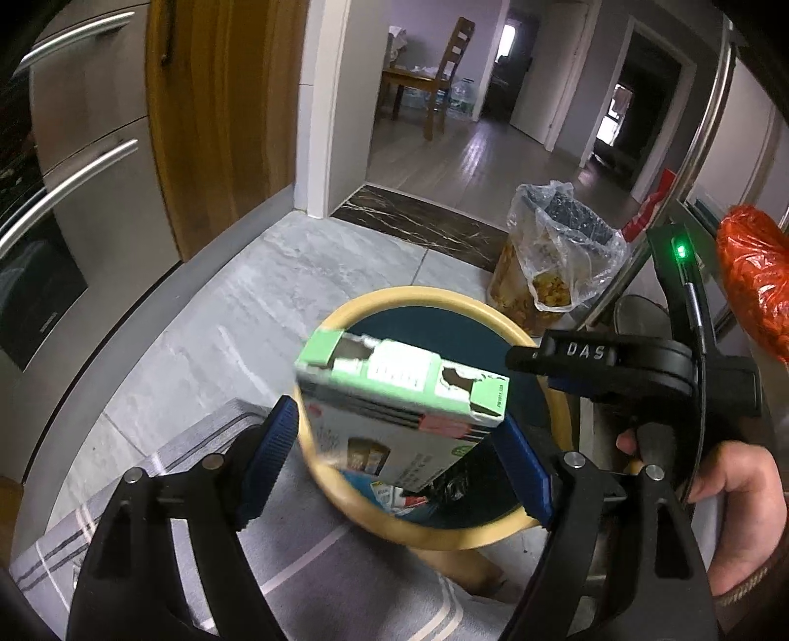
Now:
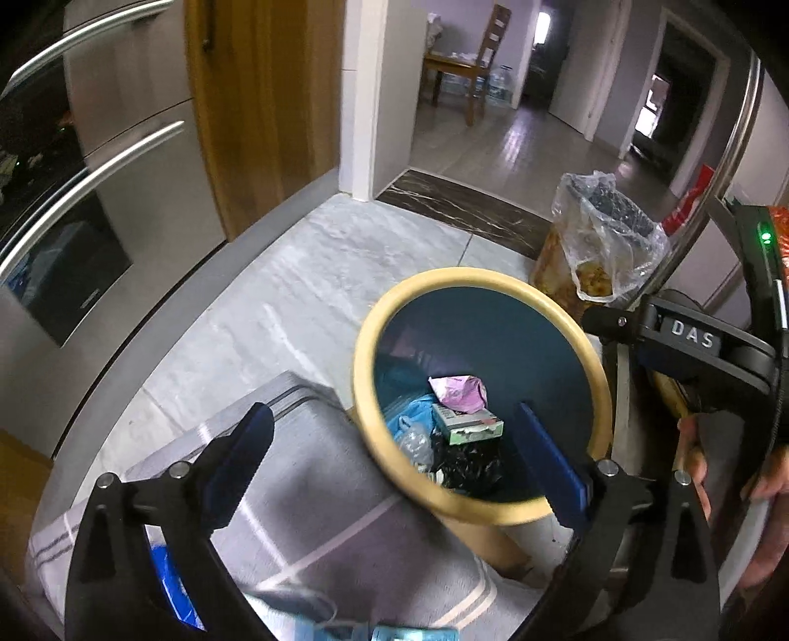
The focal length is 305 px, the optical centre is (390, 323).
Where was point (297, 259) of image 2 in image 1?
[251, 278]
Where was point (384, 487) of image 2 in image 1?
[334, 517]
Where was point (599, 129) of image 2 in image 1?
[560, 139]
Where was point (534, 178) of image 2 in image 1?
[492, 190]
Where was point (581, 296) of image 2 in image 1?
[539, 307]
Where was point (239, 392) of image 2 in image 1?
[195, 417]
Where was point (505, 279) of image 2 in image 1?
[456, 297]
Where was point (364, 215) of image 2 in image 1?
[318, 232]
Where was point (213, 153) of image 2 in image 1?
[167, 172]
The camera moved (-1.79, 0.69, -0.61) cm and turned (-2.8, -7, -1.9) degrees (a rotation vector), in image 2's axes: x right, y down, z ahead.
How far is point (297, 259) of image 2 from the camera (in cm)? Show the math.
Match in image 1: (251, 278)
Lens distortion: too large to triangulate
Estimated depth: about 69.0 cm
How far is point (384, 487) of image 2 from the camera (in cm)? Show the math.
Match in image 1: (334, 517)
Lens distortion: too large to triangulate
Estimated depth: about 22.1 cm
